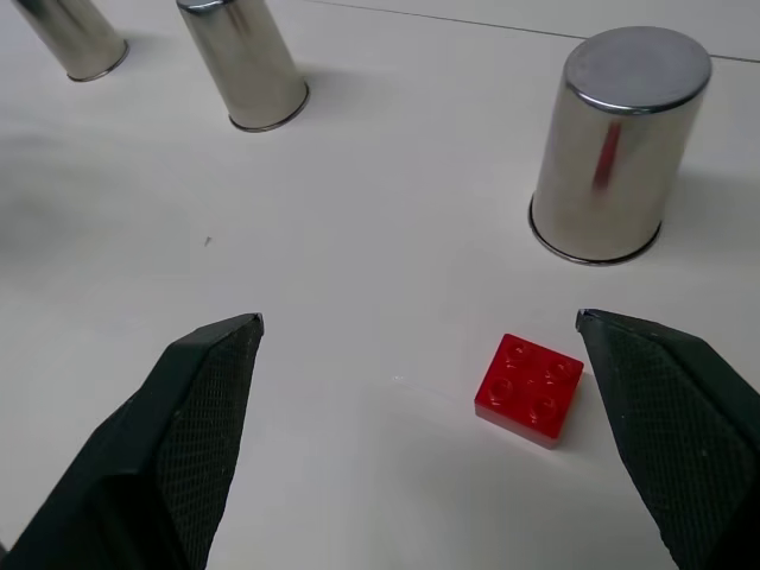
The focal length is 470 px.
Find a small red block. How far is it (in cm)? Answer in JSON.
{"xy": [531, 387], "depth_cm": 17.0}
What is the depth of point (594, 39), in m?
0.174
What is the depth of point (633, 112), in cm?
15.7
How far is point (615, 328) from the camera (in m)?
0.089
